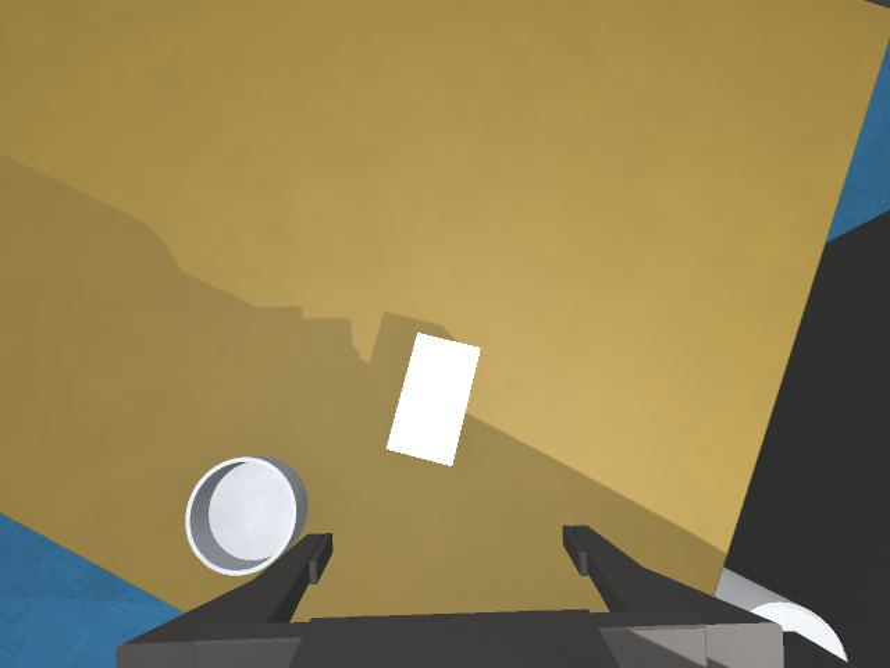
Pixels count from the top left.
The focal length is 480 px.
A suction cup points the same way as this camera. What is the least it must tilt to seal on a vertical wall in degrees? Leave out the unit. 78
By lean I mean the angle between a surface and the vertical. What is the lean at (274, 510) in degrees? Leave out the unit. 90
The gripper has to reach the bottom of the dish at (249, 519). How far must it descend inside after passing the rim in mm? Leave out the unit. 28
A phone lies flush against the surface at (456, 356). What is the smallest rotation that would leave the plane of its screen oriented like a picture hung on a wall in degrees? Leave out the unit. 90
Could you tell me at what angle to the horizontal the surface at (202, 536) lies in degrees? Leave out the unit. 89
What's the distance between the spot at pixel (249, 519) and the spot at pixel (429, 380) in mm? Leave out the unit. 206
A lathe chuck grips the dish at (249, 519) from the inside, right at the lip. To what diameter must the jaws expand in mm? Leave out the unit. 82
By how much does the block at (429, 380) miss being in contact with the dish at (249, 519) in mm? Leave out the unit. 88
